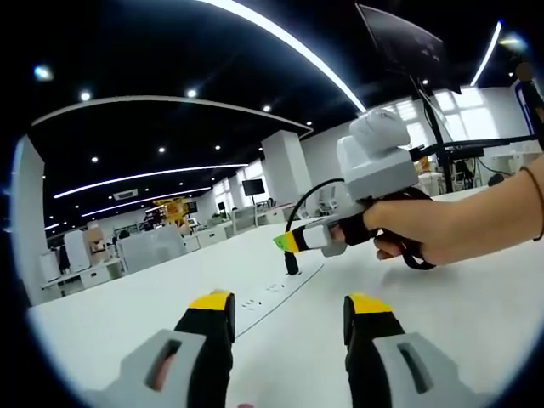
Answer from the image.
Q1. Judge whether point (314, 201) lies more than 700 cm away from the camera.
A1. No.

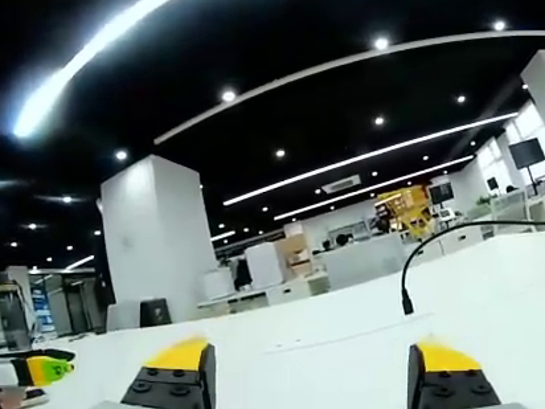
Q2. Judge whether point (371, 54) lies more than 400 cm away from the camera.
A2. No.

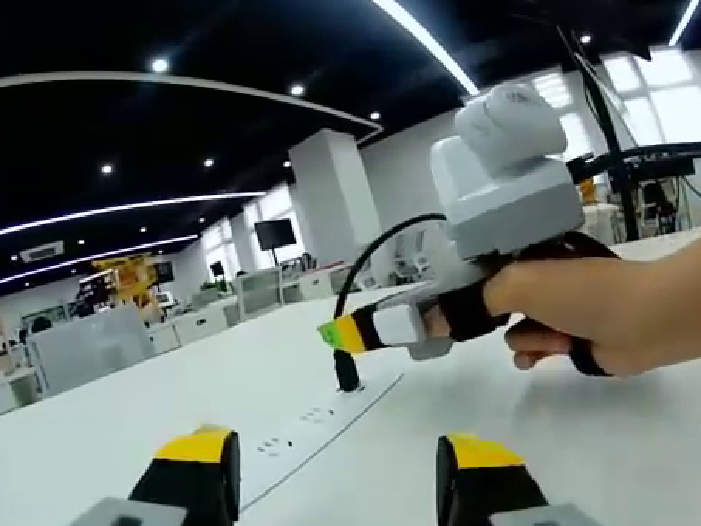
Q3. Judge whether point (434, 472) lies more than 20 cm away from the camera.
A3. No.

